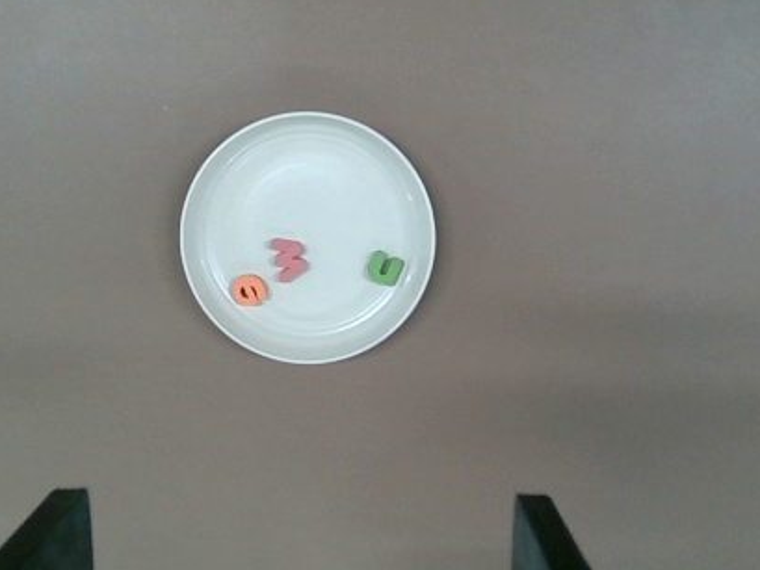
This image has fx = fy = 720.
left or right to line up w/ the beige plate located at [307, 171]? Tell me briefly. From the hand's current position, the beige plate located at [307, 171] is to the left.
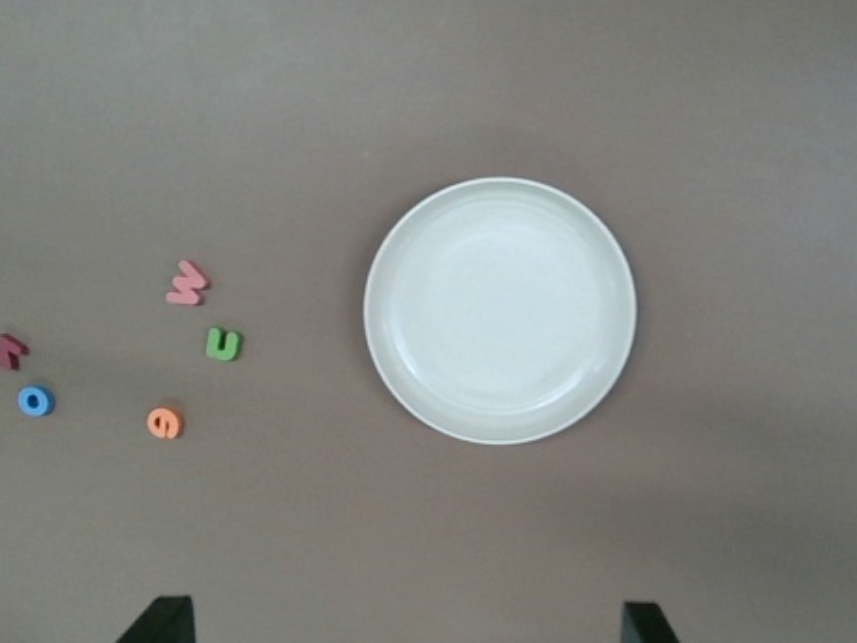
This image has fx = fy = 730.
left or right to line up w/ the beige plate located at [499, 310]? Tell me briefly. From the hand's current position, the beige plate located at [499, 310] is to the right.
